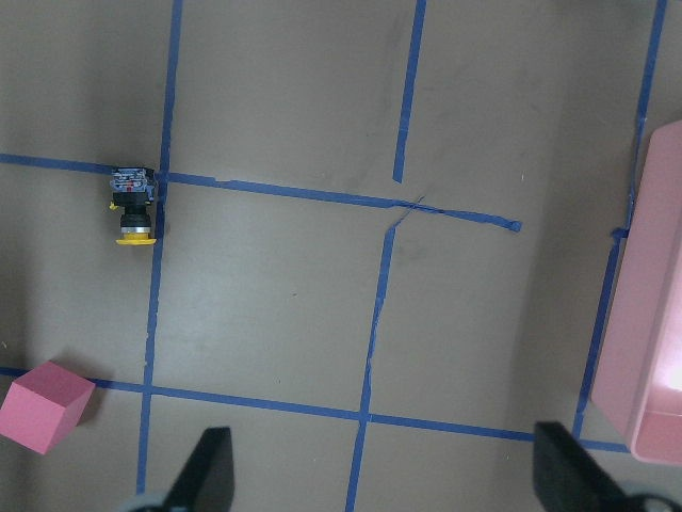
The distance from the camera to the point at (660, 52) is 49 cm.
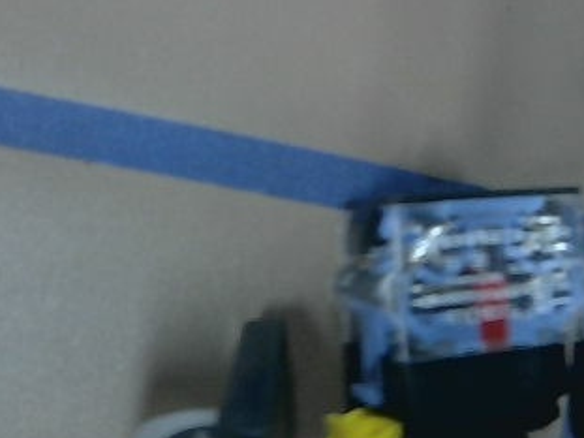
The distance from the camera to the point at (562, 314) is 14 cm.
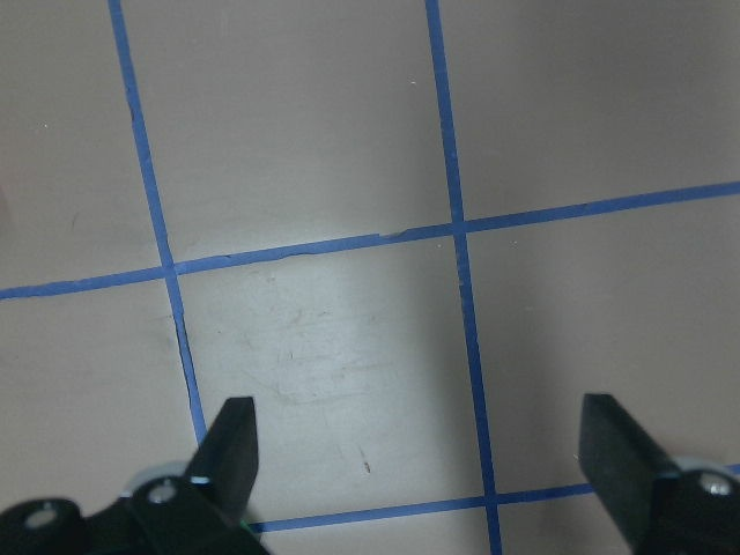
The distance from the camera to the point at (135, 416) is 46 cm.
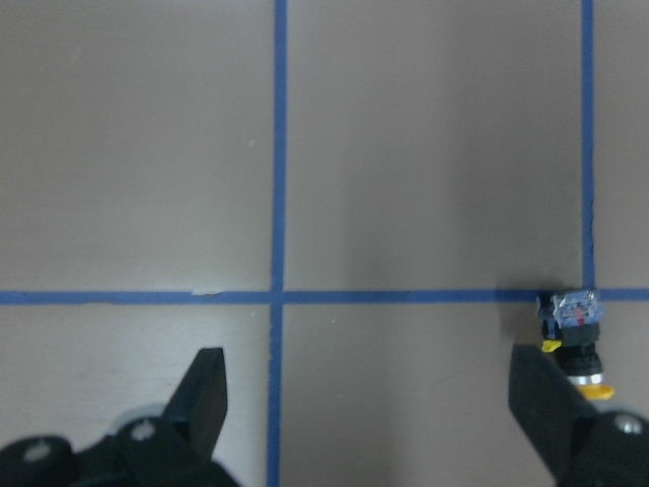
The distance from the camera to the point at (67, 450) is 10 cm.
